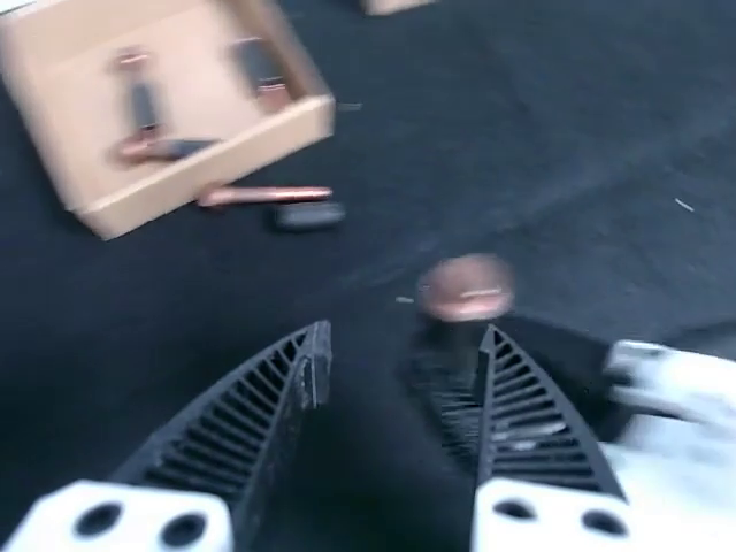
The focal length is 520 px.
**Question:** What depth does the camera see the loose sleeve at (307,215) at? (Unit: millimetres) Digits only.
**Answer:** 317

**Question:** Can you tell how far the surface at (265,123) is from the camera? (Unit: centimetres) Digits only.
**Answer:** 30.1

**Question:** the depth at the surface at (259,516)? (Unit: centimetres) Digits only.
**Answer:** 8.5

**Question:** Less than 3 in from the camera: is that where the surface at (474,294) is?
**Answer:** No.

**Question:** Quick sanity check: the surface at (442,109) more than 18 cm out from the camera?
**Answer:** Yes.

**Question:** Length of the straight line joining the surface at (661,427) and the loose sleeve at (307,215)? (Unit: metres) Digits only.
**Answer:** 0.223

